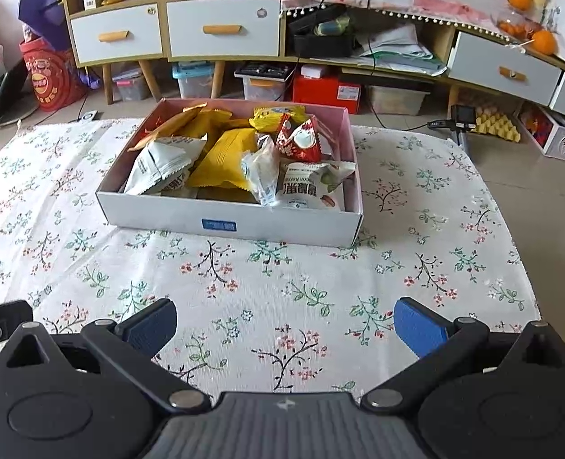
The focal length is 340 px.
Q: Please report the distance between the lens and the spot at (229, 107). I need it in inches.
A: 16.7 in
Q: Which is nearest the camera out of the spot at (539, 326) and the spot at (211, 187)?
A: The spot at (539, 326)
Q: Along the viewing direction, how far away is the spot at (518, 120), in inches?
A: 48.5 in
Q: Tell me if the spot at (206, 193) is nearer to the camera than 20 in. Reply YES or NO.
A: YES
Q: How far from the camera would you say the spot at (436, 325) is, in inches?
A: 3.8 in
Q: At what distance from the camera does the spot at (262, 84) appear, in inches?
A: 42.6 in
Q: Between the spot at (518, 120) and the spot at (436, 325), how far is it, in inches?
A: 64.9 in
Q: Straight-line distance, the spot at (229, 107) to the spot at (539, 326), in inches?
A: 16.7 in
